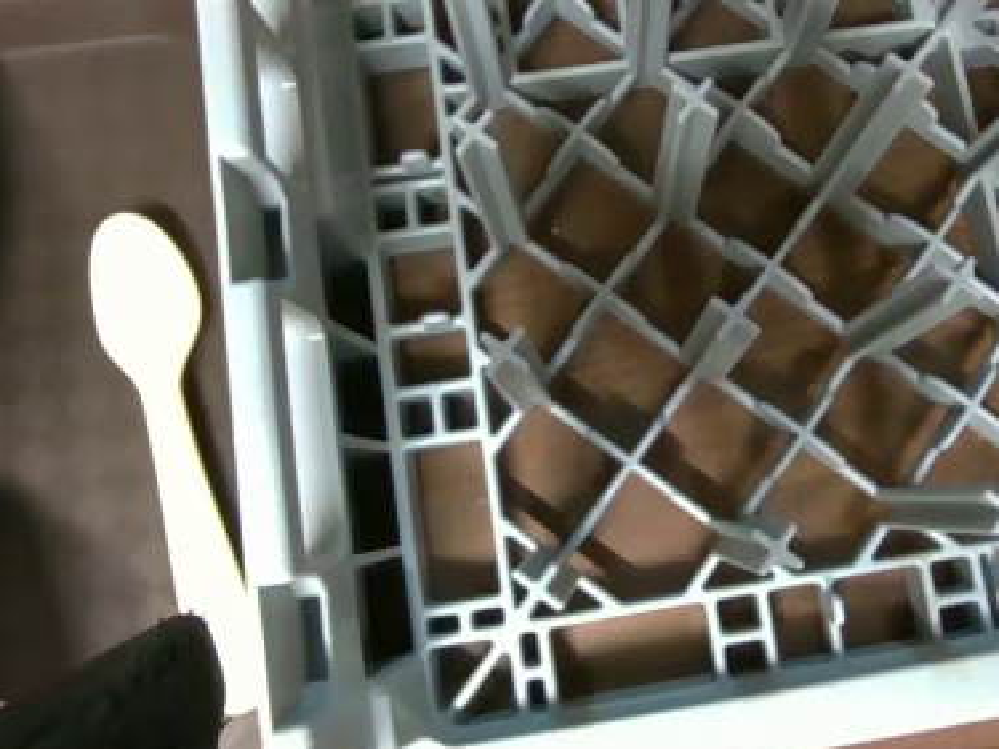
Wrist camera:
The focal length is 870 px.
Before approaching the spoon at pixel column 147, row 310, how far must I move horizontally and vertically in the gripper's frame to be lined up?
The alignment correction needed for the spoon at pixel column 147, row 310 in the tool frame is 155 millimetres left and 26 millimetres down.

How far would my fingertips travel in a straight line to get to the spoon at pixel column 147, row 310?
The distance from the fingertips to the spoon at pixel column 147, row 310 is 243 millimetres.

